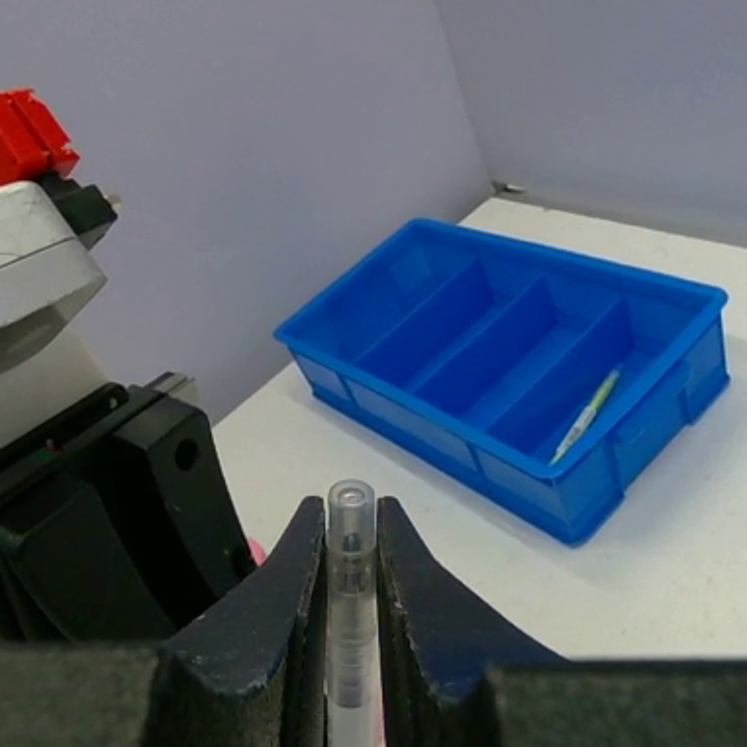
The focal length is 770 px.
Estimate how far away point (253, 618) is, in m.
0.090
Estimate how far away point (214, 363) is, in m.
0.828
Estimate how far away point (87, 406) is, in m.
0.179
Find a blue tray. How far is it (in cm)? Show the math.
Pixel: (512, 318)
Edges: (437, 467), (564, 251)
Size in the image = √((564 - 437)² + (467 - 251)²) = 251 px
Real size ≈ 20.6 cm
Distance = focal length · real size / size in the image = 770 · 20.6 / 251 = 63.2 cm
